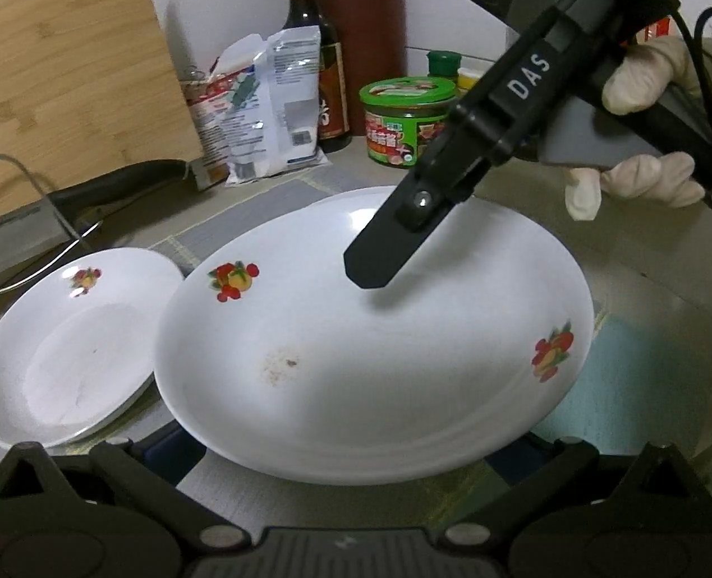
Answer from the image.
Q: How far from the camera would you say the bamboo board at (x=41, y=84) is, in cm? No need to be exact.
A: That's 26 centimeters.
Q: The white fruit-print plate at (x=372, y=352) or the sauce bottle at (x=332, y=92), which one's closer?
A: That's the white fruit-print plate.
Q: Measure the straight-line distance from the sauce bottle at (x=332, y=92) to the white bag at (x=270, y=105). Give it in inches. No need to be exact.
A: Roughly 3 inches in a straight line.
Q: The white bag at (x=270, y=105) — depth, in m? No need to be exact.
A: Depth: 0.39 meters.
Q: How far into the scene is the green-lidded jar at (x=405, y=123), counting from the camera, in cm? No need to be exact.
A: 40 centimeters or so.
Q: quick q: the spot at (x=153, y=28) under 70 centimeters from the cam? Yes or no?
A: yes
